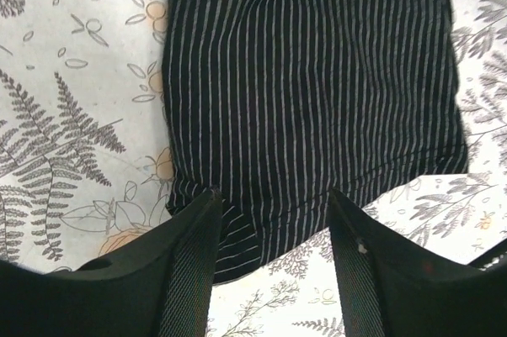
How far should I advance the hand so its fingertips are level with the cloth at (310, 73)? 8.6 cm.
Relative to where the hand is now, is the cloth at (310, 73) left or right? Right.
